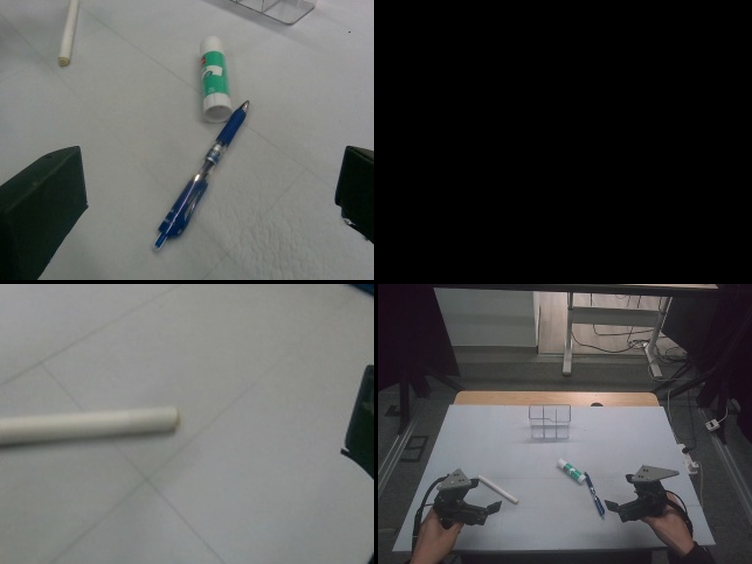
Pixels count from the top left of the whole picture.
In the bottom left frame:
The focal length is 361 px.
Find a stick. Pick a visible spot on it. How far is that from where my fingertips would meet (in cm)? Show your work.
Where the fingertips would meet: at (161, 393), depth: about 10.8 cm
Stick: at (90, 425), depth: about 18.9 cm
Ahead = object depth - fingertip depth = 18.9 - 10.8 = 8.1 cm
Right of the fingertips: about -3.4 cm
Down from the fingertips: about 1.4 cm
Total distance = sqrt(ahead^2 + right^2 + down^2) = sqrt(8.1^2 + (-3.4)^2 + 1.4^2) = 8.9 cm
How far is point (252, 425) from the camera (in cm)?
21.6
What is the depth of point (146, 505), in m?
0.18
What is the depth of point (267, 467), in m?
0.20
